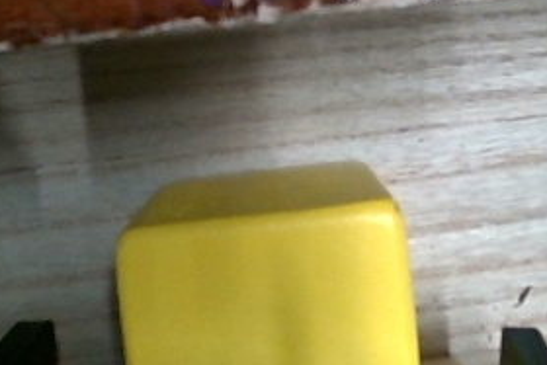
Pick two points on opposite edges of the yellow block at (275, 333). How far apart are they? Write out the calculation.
True size ≈ 5.1 cm
Edge pixels: (126, 351), (415, 318)
Size in the image = √((415 - 126)² + (351 - 318)²) = 291 px
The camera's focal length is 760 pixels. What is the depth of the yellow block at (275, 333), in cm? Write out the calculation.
Depth = focal length · true size / size in the image = 760 · 5.1 / 291 = 13.3 cm
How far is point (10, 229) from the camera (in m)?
0.18
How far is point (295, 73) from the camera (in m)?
0.18
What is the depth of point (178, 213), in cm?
14.2
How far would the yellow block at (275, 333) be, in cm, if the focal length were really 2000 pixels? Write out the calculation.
Depth = focal length · true size / size in the image = 2000 · 5.1 / 291 = 35.1 cm
